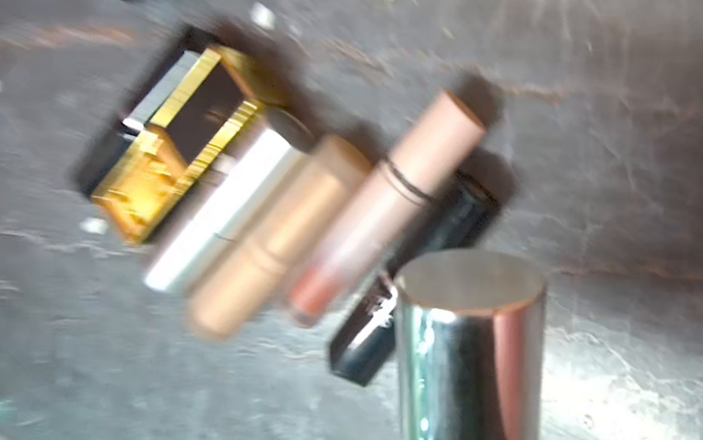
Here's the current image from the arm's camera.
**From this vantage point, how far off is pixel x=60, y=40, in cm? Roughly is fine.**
24 cm

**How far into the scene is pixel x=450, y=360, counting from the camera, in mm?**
66 mm

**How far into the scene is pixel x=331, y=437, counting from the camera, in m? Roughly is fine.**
0.20 m

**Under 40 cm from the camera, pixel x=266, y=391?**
Yes

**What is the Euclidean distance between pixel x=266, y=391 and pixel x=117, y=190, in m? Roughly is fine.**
0.09 m

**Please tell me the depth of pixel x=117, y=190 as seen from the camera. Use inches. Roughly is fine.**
8 in

